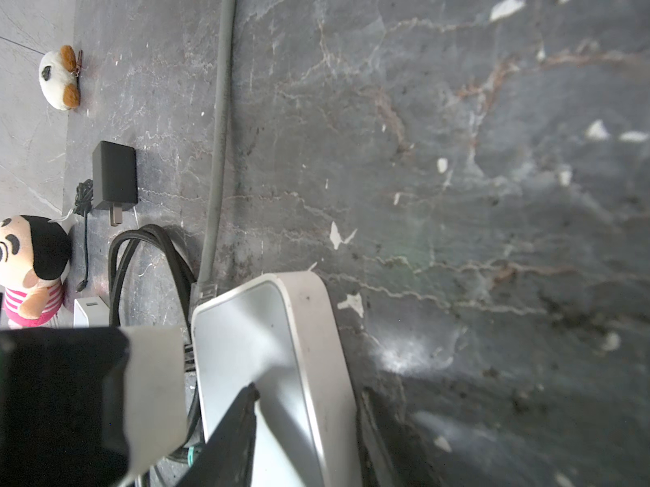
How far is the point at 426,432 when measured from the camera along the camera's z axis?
85 mm

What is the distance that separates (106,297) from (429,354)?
34.4 cm

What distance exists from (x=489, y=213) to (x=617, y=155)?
0.081ft

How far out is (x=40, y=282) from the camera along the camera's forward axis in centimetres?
38.7

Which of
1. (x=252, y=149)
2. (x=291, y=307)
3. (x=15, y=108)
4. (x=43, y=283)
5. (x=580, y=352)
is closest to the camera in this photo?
(x=580, y=352)

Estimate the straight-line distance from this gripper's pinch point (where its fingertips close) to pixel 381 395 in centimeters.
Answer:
2.6

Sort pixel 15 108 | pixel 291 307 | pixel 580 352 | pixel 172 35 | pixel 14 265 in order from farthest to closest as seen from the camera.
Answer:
pixel 15 108 → pixel 14 265 → pixel 172 35 → pixel 291 307 → pixel 580 352

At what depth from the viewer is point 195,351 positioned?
0.12 meters

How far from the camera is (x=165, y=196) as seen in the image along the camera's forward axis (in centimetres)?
19.6

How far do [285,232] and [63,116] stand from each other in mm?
642

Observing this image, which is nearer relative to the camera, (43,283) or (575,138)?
(575,138)

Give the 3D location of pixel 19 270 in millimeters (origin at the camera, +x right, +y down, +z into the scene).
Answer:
(-435, 35, 359)

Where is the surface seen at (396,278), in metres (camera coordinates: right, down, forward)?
(0.023, 0.011, 0.091)

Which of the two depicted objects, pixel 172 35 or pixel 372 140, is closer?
pixel 372 140

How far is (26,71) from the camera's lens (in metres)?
0.44

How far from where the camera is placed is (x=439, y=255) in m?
0.08

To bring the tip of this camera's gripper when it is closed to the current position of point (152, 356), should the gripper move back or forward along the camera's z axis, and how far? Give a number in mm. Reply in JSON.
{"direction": "back", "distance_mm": 31}

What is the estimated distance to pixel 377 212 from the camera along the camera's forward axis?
0.10 meters

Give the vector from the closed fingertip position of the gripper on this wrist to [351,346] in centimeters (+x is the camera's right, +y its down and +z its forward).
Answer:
(1.7, -1.5, 0.7)

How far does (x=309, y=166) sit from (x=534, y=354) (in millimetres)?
91

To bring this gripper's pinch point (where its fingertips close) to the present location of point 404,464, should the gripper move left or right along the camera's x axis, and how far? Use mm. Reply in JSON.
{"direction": "right", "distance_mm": 25}

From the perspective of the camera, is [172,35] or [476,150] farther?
[172,35]

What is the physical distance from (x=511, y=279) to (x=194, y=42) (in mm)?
210

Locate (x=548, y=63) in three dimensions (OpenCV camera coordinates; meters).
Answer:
(0.053, -0.040, 0.069)

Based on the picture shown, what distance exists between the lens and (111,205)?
0.23 meters

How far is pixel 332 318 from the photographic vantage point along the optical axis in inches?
4.02

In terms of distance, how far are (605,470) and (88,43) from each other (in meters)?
0.56
